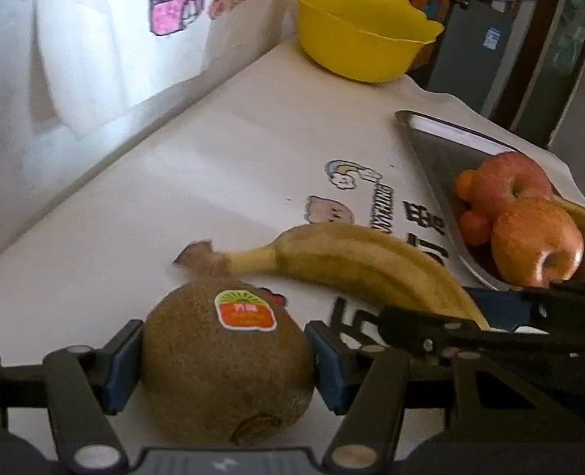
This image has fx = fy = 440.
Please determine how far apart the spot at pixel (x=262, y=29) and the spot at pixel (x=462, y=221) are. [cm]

37.5 cm

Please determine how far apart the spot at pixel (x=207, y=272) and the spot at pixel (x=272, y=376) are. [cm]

9.8 cm

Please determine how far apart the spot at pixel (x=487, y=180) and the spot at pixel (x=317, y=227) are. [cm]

16.4 cm

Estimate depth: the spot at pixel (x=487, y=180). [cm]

30.5 cm

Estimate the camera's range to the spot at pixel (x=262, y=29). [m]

0.525 m

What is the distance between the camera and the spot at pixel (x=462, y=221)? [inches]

12.1 in

